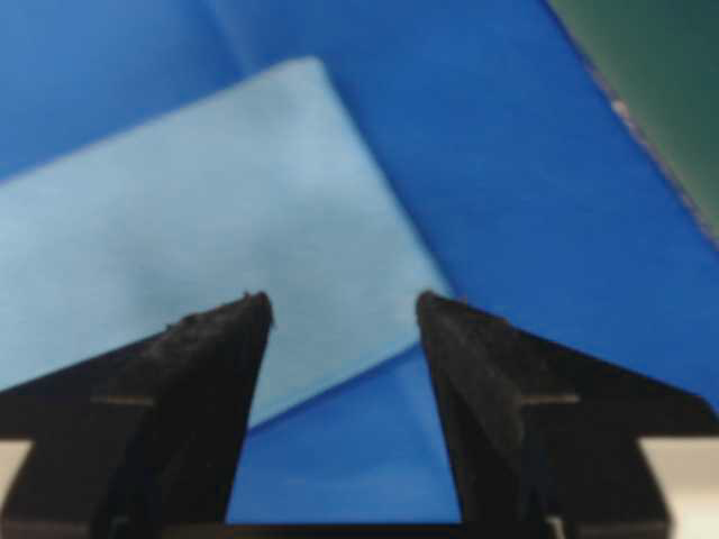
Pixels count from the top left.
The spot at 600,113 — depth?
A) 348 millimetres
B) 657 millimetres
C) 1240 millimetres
A
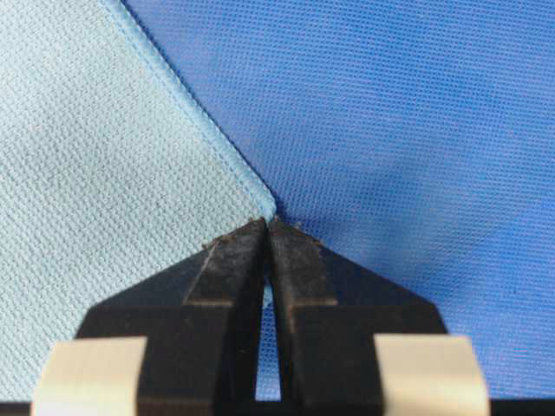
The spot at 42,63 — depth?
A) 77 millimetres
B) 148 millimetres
B
